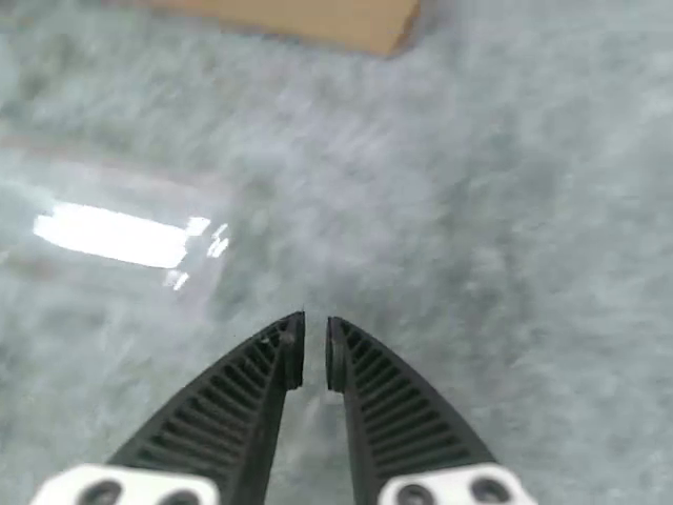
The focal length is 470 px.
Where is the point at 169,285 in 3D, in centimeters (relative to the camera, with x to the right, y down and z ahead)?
(-5.9, 1.1, 15.9)

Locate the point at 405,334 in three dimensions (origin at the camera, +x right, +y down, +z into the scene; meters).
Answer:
(0.021, 0.029, 0.171)

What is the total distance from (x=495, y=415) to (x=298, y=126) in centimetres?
12.8

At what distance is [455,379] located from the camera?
17.1cm

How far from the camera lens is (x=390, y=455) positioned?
8.5cm

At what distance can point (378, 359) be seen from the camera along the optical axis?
0.113m

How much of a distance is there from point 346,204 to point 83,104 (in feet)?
0.324

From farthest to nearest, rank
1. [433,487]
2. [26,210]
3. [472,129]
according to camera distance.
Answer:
[472,129] → [26,210] → [433,487]

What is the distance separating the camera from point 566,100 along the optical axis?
8.11 inches

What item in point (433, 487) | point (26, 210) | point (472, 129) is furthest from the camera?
point (472, 129)

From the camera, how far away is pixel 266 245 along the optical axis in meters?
0.168

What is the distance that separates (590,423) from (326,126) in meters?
0.148

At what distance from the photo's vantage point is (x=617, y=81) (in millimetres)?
214

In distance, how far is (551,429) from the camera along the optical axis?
0.173 metres

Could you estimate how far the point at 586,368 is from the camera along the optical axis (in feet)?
0.592

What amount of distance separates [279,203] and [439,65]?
0.090 m

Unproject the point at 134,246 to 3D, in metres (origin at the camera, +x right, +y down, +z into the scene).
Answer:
(-0.072, -0.002, 0.160)

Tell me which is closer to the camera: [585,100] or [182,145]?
[182,145]

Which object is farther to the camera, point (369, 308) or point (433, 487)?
point (369, 308)

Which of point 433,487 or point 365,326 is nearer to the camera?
point 433,487

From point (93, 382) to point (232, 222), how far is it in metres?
0.068

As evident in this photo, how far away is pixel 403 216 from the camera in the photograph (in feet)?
0.586

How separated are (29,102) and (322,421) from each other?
0.488ft
